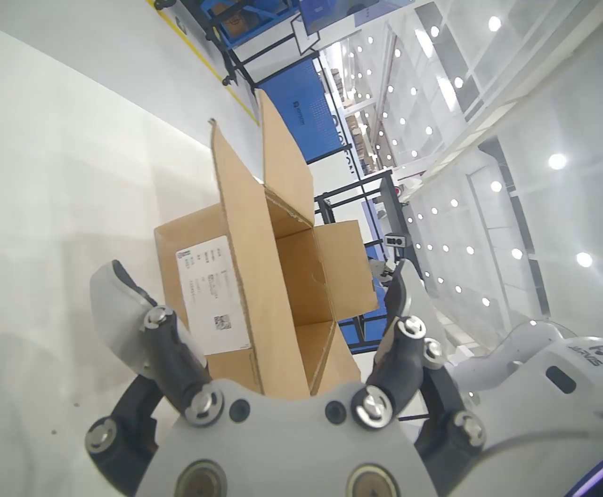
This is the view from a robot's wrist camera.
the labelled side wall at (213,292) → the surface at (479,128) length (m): 5.4
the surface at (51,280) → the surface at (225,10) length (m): 3.1
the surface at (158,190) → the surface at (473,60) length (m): 5.6
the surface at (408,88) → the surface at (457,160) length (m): 2.1
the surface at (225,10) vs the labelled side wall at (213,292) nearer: labelled side wall at (213,292)
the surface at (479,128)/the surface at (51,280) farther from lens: surface at (479,128)
